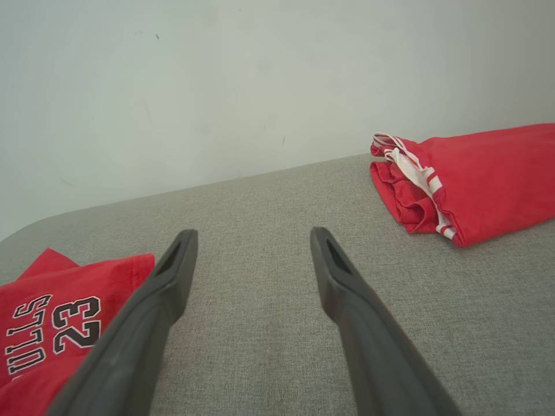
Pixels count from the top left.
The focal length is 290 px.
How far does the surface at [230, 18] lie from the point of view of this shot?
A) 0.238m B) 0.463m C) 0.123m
B) 0.463m
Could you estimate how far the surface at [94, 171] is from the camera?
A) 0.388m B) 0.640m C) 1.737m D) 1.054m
B) 0.640m
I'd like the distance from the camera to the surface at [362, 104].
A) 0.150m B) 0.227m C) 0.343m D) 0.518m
D) 0.518m
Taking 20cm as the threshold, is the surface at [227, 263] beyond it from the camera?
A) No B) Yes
B) Yes
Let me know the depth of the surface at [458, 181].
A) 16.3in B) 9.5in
B) 9.5in
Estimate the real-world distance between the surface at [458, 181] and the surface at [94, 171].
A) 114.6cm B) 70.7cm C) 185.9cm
B) 70.7cm
